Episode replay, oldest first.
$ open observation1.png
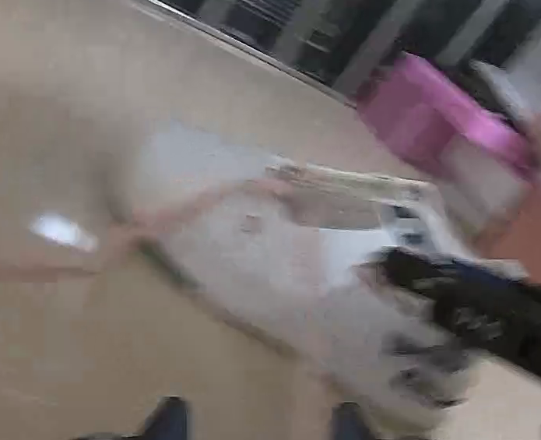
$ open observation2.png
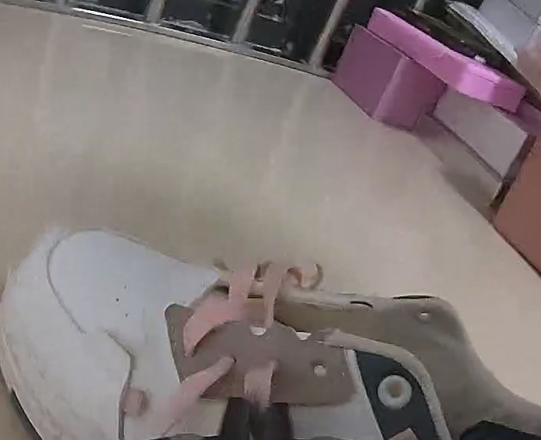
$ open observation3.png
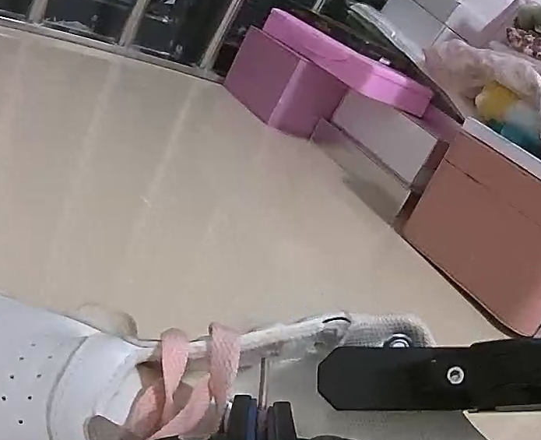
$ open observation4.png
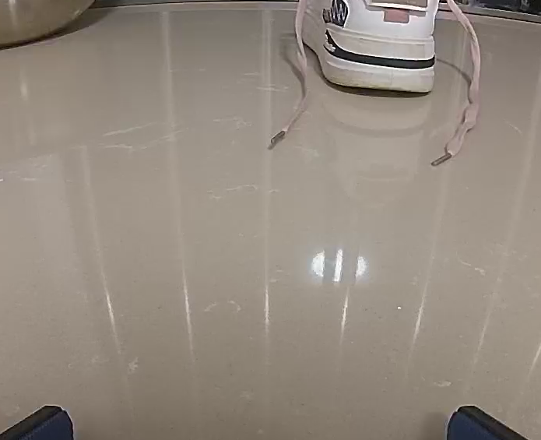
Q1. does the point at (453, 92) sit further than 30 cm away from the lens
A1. Yep

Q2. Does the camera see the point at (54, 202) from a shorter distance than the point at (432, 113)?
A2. Yep

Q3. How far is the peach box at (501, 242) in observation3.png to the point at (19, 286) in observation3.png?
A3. Approximately 42.3 cm

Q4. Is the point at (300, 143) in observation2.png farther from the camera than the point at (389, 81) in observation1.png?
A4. Nope

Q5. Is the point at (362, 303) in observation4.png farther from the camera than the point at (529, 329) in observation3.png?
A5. Nope

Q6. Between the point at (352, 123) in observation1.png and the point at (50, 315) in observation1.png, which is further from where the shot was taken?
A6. The point at (352, 123) in observation1.png

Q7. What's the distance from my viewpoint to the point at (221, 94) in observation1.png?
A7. Approximately 63.1 cm

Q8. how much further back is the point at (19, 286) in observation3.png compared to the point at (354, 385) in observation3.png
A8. Approximately 10.6 cm

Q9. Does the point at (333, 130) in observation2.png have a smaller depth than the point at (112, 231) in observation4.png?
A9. Nope

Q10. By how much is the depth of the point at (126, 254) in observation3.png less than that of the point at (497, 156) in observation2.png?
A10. 45.9 cm

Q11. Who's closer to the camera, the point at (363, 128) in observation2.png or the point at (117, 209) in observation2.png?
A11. The point at (117, 209) in observation2.png

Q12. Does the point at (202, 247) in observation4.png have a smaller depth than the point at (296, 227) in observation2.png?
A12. Yep

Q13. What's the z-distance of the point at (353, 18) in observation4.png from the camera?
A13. Approximately 36.8 cm

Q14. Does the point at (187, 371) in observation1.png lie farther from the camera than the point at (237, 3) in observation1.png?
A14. Nope

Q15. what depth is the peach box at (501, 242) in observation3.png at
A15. Approximately 51.3 cm

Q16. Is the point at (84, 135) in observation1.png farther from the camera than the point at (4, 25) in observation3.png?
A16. Nope

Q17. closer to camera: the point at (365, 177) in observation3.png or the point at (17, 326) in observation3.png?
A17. The point at (17, 326) in observation3.png

